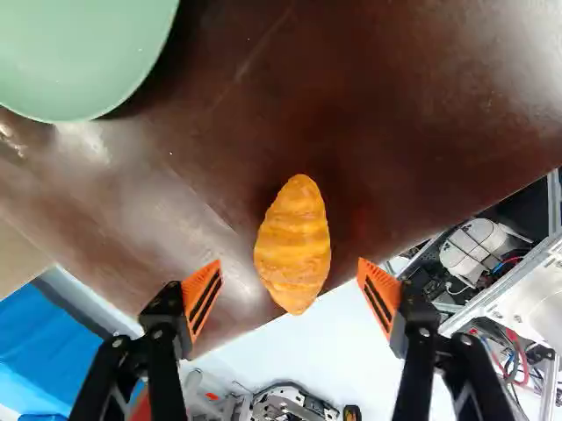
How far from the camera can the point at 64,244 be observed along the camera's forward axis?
24.8cm

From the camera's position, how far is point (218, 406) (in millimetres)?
1857

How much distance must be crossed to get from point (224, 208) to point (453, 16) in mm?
216

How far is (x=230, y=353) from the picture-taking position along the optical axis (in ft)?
5.128

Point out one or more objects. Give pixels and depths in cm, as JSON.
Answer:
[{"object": "green plate", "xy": [78, 52], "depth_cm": 15.5}, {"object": "croissant", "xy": [294, 246], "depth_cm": 16.4}, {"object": "dark table", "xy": [369, 114], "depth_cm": 15.5}]

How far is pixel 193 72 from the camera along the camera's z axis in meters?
0.158

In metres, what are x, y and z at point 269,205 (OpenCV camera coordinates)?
(-0.019, -0.012, 0.196)

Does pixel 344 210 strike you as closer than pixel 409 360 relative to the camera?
No

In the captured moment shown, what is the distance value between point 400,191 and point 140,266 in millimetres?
289

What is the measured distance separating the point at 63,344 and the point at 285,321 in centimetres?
136.7

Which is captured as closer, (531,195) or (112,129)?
(112,129)

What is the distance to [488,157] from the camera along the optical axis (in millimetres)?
155

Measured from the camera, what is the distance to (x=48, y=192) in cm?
22.1

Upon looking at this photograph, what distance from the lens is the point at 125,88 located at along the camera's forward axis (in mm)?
153

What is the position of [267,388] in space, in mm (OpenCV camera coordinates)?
(-178, 1386, 1712)

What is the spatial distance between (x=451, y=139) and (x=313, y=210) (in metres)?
0.114

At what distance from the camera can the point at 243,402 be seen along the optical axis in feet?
5.794
